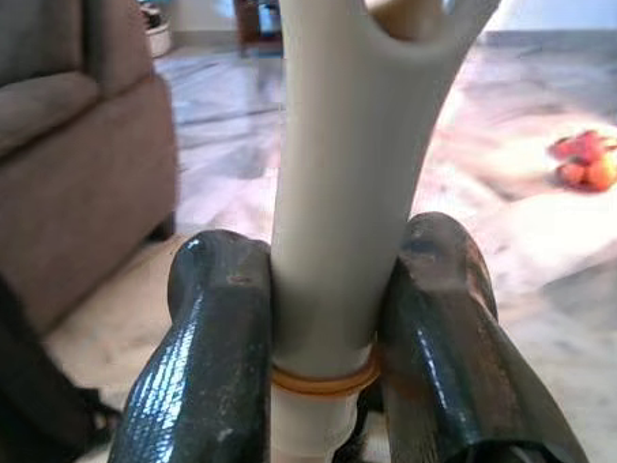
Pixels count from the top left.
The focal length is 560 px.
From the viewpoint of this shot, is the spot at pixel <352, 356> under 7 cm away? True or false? false
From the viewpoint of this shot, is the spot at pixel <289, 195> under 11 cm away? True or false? true
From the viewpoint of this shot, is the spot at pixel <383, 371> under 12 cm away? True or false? true
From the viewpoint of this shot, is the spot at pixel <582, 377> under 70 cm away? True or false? false
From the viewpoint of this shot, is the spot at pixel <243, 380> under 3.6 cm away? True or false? false
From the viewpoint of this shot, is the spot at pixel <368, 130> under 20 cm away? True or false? true
